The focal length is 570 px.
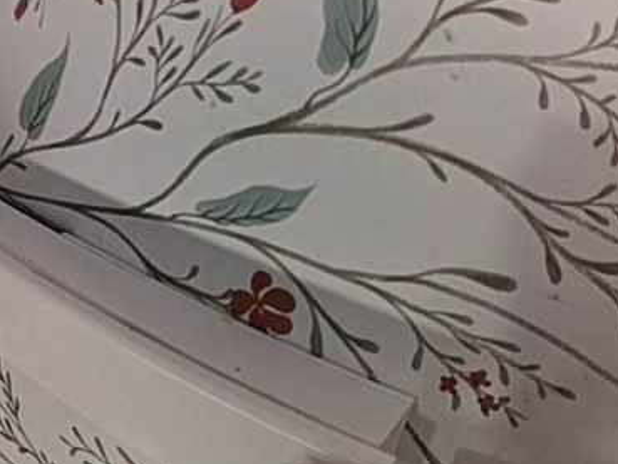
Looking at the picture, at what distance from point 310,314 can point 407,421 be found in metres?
0.030

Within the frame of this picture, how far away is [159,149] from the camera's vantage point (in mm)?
129

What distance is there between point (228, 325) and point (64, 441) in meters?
0.092

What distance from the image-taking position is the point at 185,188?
127mm

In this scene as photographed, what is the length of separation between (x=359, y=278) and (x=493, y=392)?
0.112ft

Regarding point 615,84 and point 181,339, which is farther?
point 181,339

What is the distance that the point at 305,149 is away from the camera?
112 millimetres

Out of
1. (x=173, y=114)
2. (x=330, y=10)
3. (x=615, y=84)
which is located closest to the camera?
(x=615, y=84)

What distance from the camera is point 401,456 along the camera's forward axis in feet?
0.370

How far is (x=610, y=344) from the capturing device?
9.0 cm

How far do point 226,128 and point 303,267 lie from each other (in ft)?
0.110

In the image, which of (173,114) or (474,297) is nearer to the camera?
(474,297)

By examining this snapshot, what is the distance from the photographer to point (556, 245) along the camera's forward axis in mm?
92

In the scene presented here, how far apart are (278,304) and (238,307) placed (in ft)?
0.035

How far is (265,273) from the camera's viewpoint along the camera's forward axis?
12.1 cm

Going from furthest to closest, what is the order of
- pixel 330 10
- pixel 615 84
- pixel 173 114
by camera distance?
1. pixel 173 114
2. pixel 330 10
3. pixel 615 84

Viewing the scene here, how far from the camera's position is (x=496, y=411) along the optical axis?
0.335ft

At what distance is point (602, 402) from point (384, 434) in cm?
4.1

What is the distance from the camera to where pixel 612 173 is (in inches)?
3.40

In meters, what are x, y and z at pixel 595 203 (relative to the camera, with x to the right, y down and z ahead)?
(0.048, -0.005, 0.088)

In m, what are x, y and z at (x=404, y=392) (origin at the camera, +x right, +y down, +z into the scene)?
(0.019, 0.032, 0.110)

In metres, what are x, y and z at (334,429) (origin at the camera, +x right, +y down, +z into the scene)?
(0.004, 0.034, 0.095)

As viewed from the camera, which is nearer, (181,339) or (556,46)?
(556,46)
